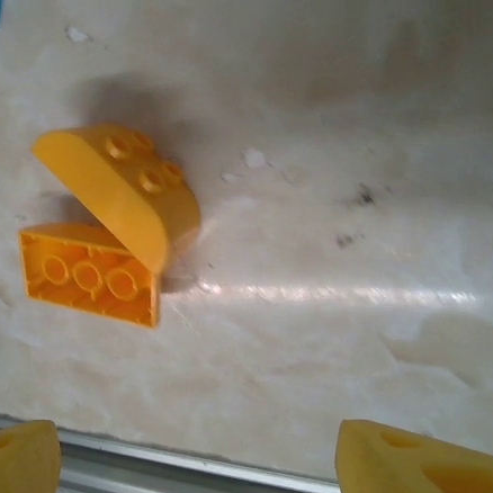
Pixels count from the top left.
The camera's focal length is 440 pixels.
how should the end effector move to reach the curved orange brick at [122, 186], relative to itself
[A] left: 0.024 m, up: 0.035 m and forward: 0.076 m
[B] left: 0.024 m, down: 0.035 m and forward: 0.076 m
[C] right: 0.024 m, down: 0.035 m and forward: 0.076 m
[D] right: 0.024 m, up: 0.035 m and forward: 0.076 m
[A] left: 0.024 m, up: 0.035 m and forward: 0.076 m
